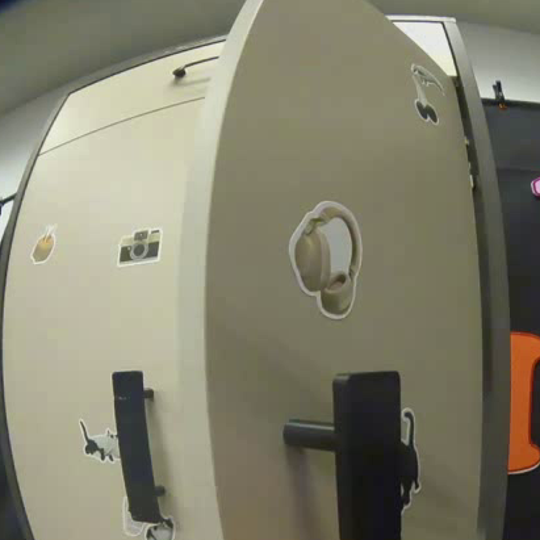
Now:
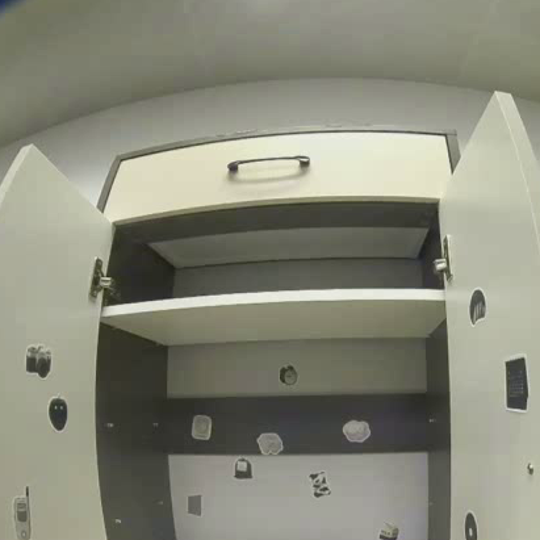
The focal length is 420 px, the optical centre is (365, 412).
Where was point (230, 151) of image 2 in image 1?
[177, 61]
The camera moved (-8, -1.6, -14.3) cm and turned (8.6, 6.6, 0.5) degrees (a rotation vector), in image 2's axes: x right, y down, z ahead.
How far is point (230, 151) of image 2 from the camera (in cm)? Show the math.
Match in image 1: (177, 61)
Lens distortion: too large to triangulate
Depth by eye ≈ 49.1 cm
